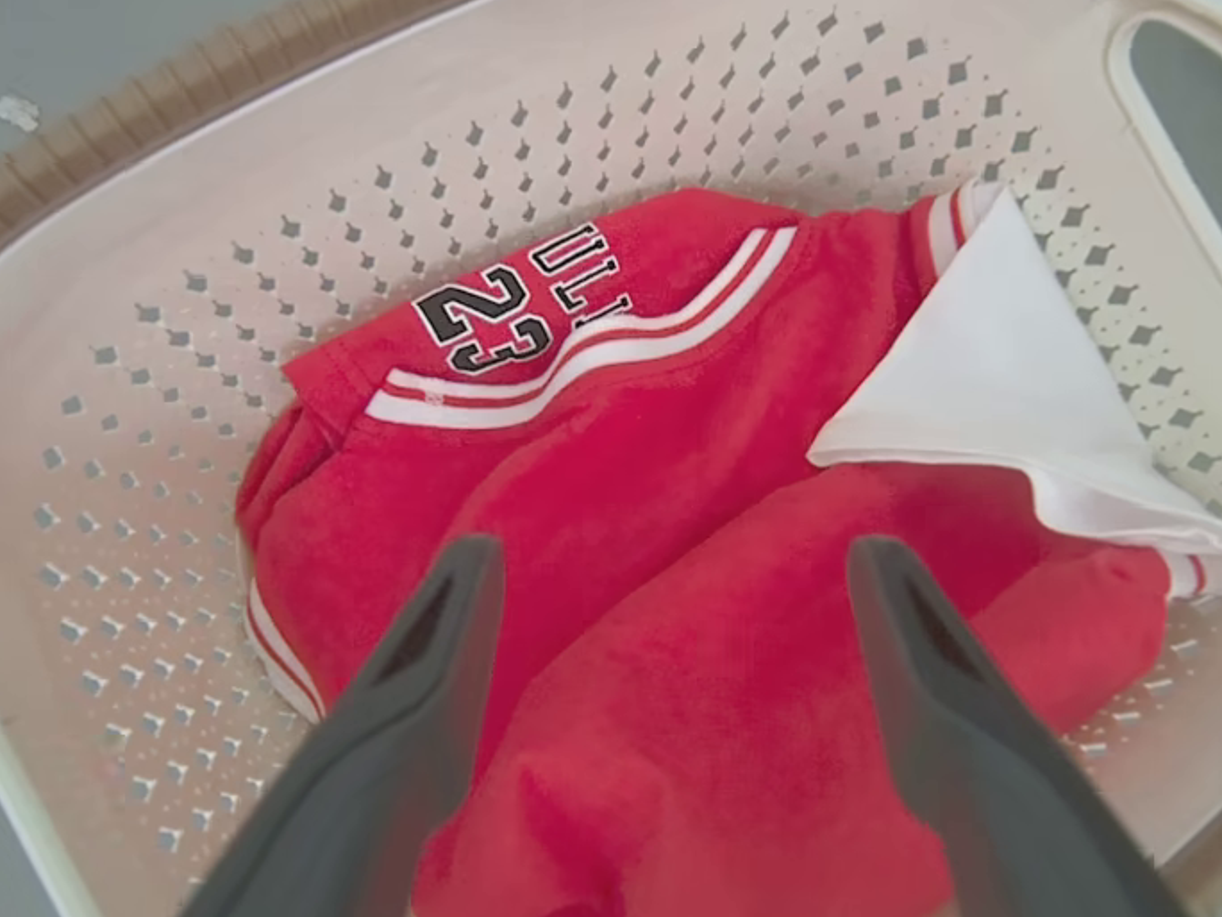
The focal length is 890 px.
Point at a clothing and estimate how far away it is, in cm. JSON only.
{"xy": [581, 406], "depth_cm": 25.7}
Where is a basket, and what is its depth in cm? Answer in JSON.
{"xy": [811, 22], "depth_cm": 22.2}
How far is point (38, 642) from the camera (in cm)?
16.9
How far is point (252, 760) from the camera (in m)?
0.222
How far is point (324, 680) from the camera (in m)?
0.241
